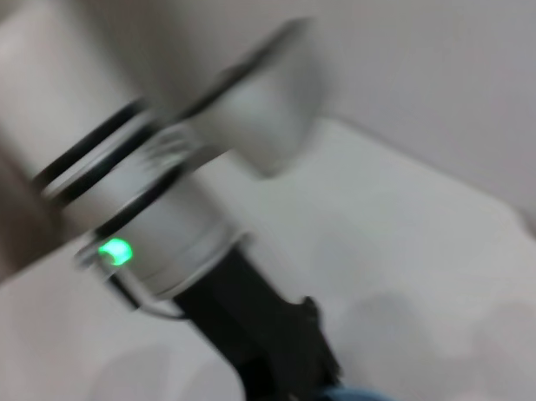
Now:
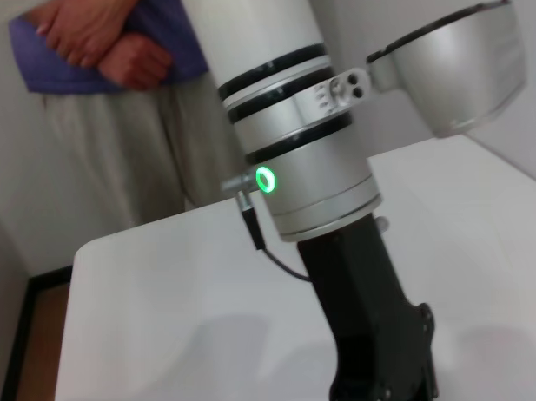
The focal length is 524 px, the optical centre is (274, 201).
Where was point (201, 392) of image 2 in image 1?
out of view
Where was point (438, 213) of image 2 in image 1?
[294, 196]
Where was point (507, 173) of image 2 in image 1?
[348, 142]
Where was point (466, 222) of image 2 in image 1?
[319, 200]
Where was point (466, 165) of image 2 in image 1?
[312, 142]
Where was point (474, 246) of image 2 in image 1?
[330, 222]
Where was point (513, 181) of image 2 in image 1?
[354, 149]
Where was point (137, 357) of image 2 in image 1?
out of view
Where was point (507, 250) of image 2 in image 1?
[358, 218]
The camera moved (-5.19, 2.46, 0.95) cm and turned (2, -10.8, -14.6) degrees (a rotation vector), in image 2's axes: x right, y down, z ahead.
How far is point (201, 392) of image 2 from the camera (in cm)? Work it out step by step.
Match in image 1: out of view, so can't triangulate
Depth ≈ 47.4 cm
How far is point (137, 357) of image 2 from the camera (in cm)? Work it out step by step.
Match in image 1: out of view, so can't triangulate
Depth ≈ 53.0 cm
